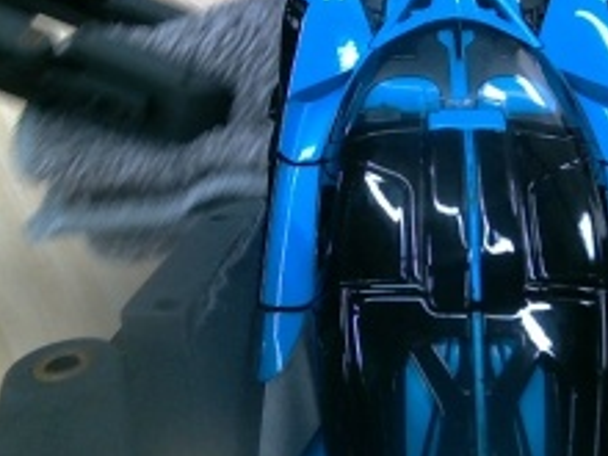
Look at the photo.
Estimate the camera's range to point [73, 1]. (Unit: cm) 18.2 centimeters
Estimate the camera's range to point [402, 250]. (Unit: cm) 7.7 centimeters
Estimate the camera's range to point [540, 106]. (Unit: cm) 8.2 centimeters
